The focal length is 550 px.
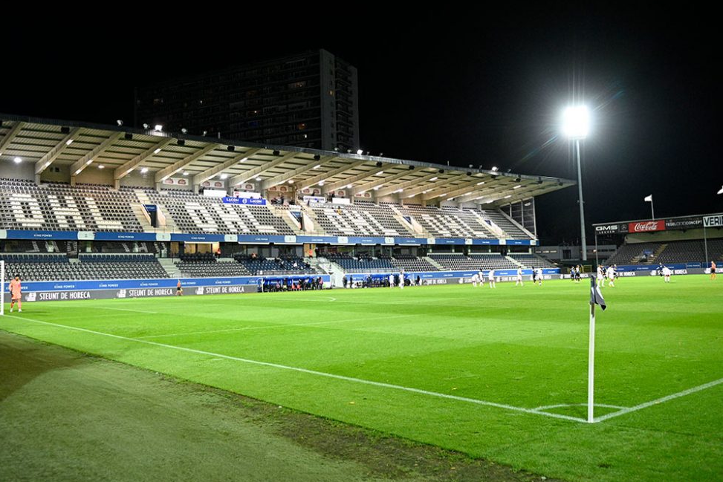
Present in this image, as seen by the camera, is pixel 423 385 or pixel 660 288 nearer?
pixel 423 385

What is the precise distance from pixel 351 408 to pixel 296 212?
185ft

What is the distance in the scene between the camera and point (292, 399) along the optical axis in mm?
7493

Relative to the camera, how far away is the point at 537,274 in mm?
56653

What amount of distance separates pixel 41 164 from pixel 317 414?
164 feet

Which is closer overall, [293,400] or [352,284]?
[293,400]

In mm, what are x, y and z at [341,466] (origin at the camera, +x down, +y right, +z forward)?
(2018, -179, 4899)

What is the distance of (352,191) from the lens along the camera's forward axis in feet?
234

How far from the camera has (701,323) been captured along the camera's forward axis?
15.4 meters

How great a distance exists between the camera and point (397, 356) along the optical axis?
10862 mm

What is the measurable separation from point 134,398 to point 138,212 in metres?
46.7

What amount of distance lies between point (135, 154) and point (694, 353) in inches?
1900

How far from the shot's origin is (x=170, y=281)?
151ft

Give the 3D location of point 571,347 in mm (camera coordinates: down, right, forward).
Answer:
(2226, 4391, 11510)

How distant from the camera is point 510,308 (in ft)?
74.6

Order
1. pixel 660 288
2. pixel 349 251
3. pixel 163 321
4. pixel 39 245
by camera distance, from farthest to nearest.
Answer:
pixel 349 251 → pixel 39 245 → pixel 660 288 → pixel 163 321

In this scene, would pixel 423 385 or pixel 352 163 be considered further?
pixel 352 163

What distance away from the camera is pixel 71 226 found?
150 feet

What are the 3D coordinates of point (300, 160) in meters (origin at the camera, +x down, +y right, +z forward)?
(-8.24, -6.25, 56.16)

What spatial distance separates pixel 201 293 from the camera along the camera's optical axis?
47242 millimetres

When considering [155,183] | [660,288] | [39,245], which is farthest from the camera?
[155,183]

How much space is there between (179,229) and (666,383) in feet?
159

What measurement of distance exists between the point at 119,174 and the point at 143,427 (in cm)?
5122
